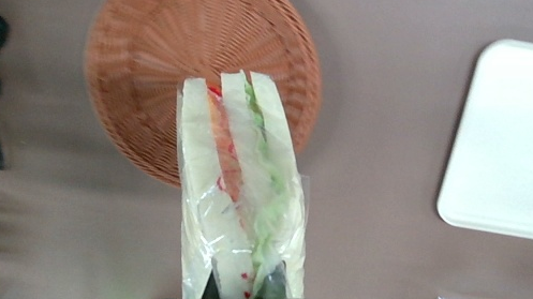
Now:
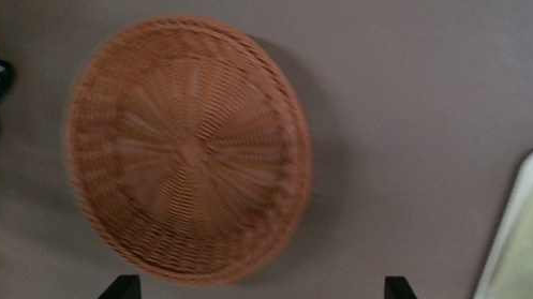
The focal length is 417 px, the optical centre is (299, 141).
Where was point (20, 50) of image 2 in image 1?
[10, 3]
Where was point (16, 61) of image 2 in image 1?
[7, 14]
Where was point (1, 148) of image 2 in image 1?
[6, 102]
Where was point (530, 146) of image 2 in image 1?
[483, 43]
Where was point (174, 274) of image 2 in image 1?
hidden
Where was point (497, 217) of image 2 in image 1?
[461, 101]
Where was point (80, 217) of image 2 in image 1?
[102, 155]
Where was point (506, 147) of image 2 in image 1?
[466, 46]
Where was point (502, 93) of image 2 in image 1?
[461, 3]
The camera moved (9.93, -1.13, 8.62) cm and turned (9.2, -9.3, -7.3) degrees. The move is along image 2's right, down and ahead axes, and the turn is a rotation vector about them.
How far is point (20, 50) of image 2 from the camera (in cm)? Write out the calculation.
In image 1: (10, 3)
Lens distortion: small
Corrected for the turn = (10, 3) rotated by (-9.2, 9.3, 7.3) degrees = (123, 56)
Disparity in x = 123 - 20 = 103 px
Pixels from centre = 123 - 299 = -176 px
Depth = (focal length * move right - pixels from centre * move ahead) / disparity = (417 * 9.93 - (-176) * 8.62) / 103 = (4140.81 - (-1517.12)) / 103 = 5657.93 / 103 = 54.9 cm
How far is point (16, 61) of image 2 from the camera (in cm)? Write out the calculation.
In image 1: (7, 14)
Lens distortion: small
Corrected for the turn = (7, 14) rotated by (-9.2, 9.3, 7.3) degrees = (119, 65)
Disparity in x = 119 - 16 = 103 px
Pixels from centre = 119 - 299 = -180 px
Depth = (focal length * move right - pixels from centre * move ahead) / disparity = (417 * 9.93 - (-180) * 8.62) / 103 = (4140.81 - (-1551.6)) / 103 = 5692.41 / 103 = 55.3 cm
